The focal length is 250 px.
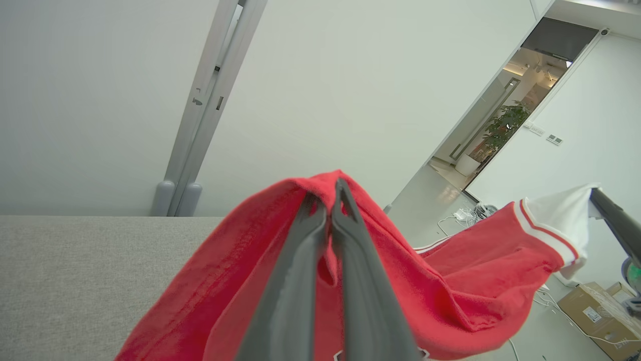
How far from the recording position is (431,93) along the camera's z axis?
93.1 cm

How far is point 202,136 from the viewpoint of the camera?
1.988ft

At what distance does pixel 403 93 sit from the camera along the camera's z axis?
0.856m

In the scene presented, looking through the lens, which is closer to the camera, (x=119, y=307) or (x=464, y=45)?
(x=119, y=307)

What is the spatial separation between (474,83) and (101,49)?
123.0cm

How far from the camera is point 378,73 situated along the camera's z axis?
2.480 ft

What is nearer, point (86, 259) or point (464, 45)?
point (86, 259)

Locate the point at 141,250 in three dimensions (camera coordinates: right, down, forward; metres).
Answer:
(-0.247, 0.109, 0.327)

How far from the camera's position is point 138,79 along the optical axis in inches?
18.72

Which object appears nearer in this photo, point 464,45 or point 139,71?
point 139,71

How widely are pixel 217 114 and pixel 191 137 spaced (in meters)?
0.086

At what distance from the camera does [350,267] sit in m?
0.067

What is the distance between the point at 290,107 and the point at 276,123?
61mm

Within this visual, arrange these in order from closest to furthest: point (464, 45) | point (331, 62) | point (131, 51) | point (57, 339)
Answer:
1. point (57, 339)
2. point (131, 51)
3. point (331, 62)
4. point (464, 45)

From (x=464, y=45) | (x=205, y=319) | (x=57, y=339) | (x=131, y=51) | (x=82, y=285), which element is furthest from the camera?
(x=464, y=45)

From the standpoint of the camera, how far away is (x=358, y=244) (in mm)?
72

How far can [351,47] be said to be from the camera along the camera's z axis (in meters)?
0.659

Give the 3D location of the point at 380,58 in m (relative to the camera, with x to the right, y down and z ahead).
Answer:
(0.178, -0.337, 0.726)

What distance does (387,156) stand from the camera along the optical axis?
1.036 m

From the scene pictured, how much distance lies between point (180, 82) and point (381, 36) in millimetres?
537

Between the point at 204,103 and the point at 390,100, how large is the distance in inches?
23.30

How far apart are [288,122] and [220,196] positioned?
0.307m

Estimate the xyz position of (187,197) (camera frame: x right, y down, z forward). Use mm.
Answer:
(-379, 73, 684)
